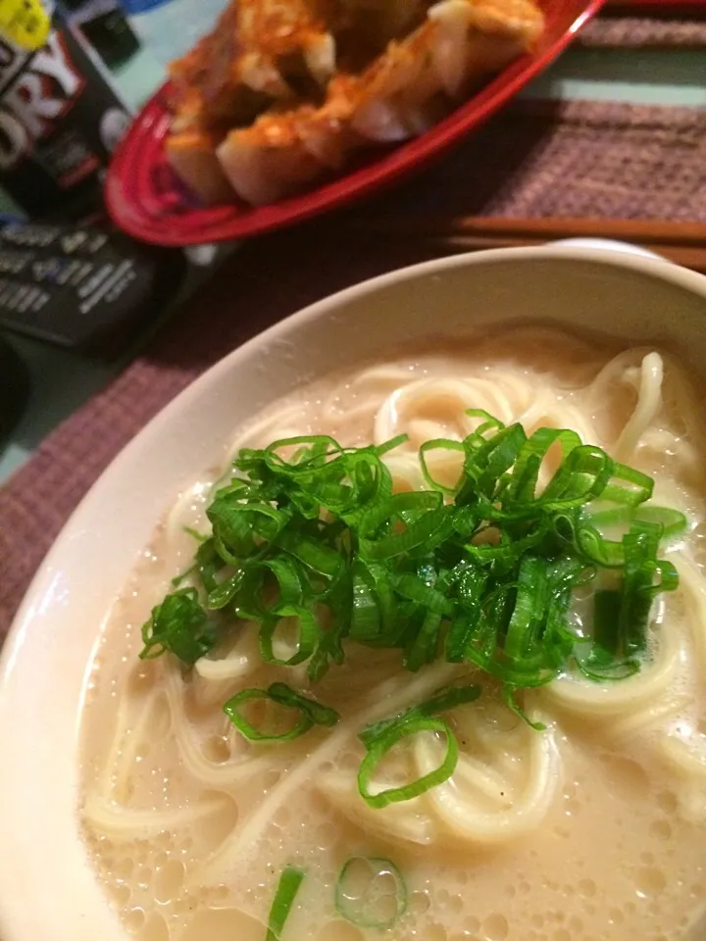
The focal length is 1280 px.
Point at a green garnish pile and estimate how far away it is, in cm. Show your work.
Pixel: (424, 574)
Opposite edges: (165, 598), (682, 527)
Size in the image = sqrt((682 - 165)^2 + (598 - 527)^2) = 522 px
Physical size: about 10.0 cm
Distance = focal length * physical size / size in the image = 1280 * 10.0 / 522 = 24.5 cm
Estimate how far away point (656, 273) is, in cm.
25.5
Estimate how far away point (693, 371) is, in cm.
26.4
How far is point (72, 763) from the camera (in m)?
0.27
